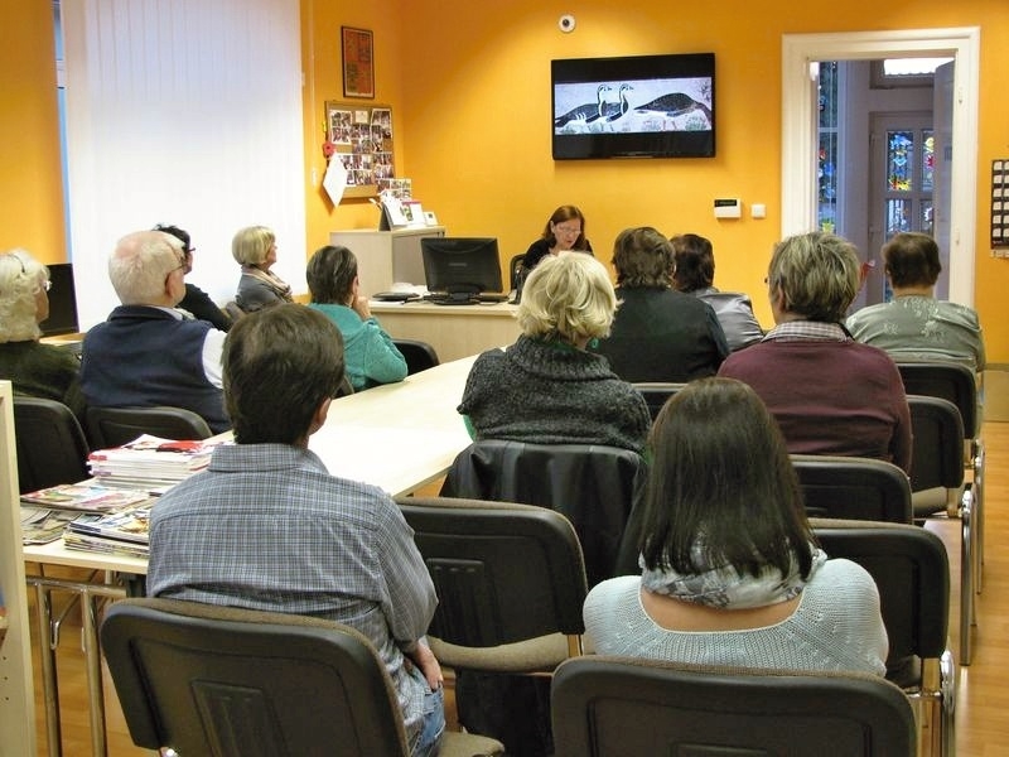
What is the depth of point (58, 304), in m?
5.74
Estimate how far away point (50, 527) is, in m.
2.64
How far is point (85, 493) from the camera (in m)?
2.75
